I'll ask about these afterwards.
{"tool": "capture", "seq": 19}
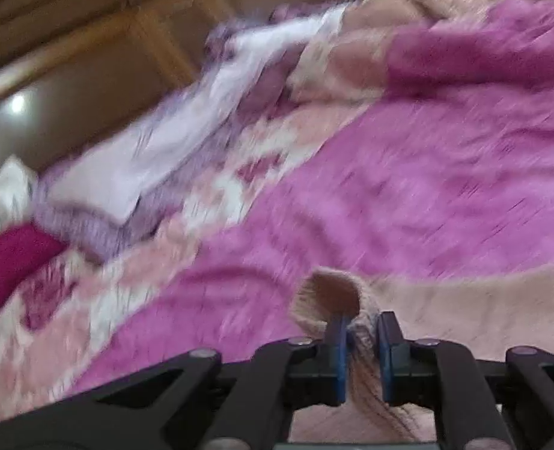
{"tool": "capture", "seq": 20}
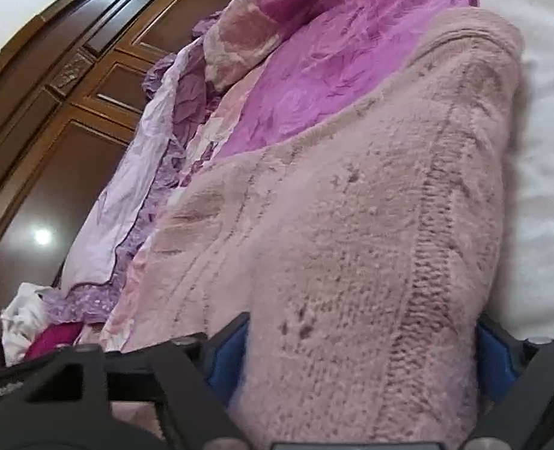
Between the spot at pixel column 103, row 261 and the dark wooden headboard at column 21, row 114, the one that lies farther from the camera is the dark wooden headboard at column 21, row 114.
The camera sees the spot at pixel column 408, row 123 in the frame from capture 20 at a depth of 0.138 meters.
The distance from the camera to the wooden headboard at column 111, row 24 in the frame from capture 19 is 1.099 meters.
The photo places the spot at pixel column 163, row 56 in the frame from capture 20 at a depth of 1.361 meters.
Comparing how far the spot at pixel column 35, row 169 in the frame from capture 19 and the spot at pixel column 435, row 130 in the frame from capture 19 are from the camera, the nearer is the spot at pixel column 435, row 130 in the frame from capture 19.
